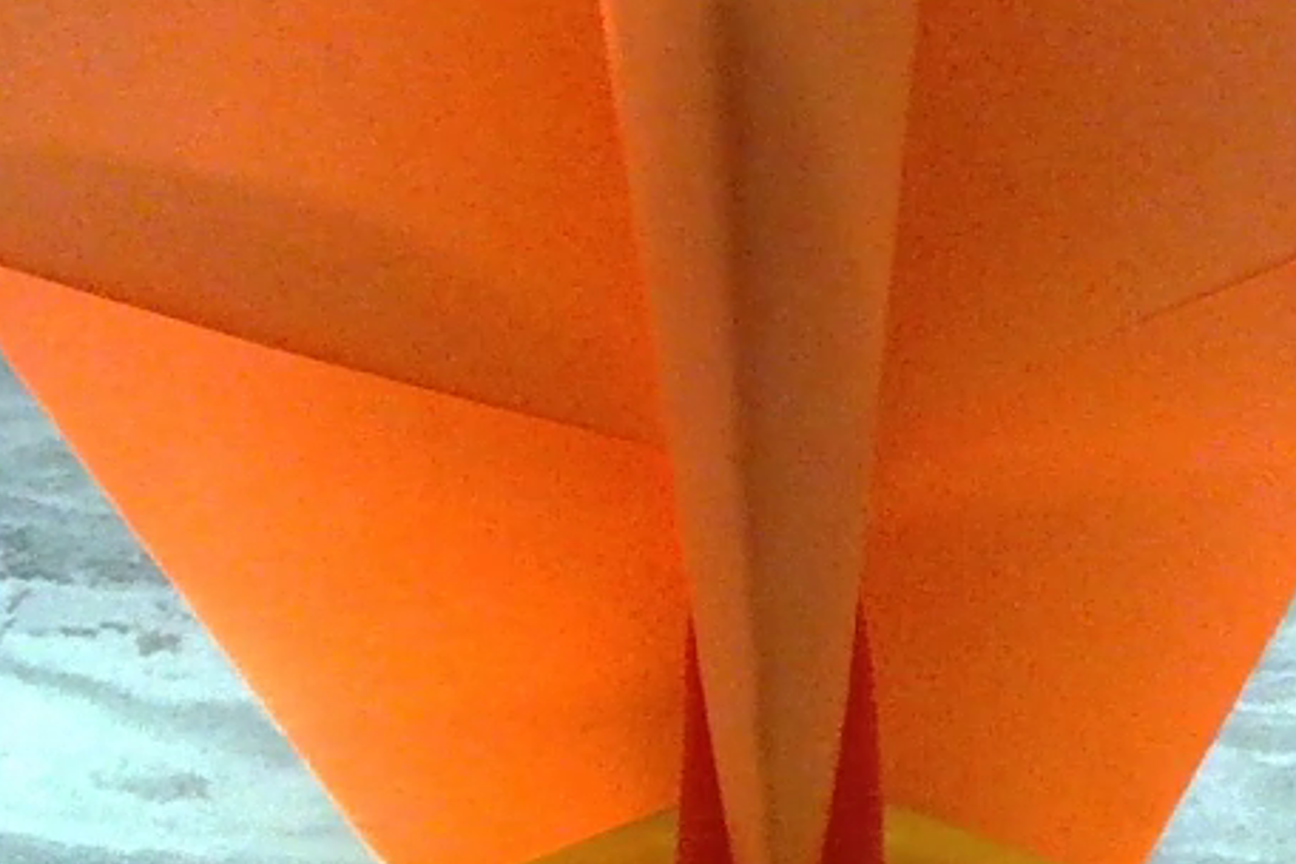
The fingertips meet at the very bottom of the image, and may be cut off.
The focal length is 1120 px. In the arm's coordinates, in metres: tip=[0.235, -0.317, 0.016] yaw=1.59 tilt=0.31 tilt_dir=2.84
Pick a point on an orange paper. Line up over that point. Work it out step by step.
Orange paper: at (575, 211)
Spot straight below the gripper: (771, 861)
Gap right in the image ≈ -0.014 m
Gap up in the image ≈ 0.053 m
Image right, in the arm's axes = (cos(yaw), sin(yaw)) = (cos(1.59), sin(1.59)) = (-0.019, 1.000)
Image up, in the arm's axes = (-sin(yaw), cos(yaw)) = (-1.000, -0.019)
Move = gap right × image right + gap up × image up = -0.014 × (-0.019, 1.000) + 0.053 × (-1.000, -0.019) = (-0.053, -0.015) m
New position = tip + move = (0.235, -0.317) + (-0.053, -0.015) = (0.182, -0.332) m
Length of the move = √((-0.053)² + (-0.015)²) = 0.055 m
Already lined up (within 0.02 m)? 0.055 ≥ 0.02, so no
